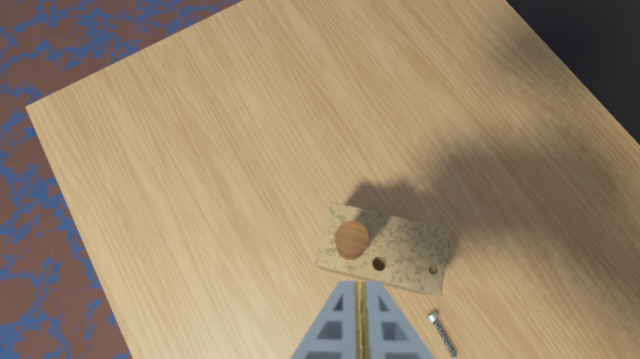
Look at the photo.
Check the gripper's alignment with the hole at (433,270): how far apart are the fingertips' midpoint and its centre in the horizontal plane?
60mm
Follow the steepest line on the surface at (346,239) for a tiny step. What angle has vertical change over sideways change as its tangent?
0 deg
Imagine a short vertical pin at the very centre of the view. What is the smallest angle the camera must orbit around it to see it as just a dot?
17 deg
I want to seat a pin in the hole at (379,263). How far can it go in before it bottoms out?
15mm
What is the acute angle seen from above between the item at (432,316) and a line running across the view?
63 deg
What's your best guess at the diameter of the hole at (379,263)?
10mm
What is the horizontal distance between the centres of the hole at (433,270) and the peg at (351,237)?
61mm
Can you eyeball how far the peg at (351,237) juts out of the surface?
42mm
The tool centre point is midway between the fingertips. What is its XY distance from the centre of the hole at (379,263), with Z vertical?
28mm
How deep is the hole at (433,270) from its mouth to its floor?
4mm
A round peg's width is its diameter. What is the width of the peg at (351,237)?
21mm
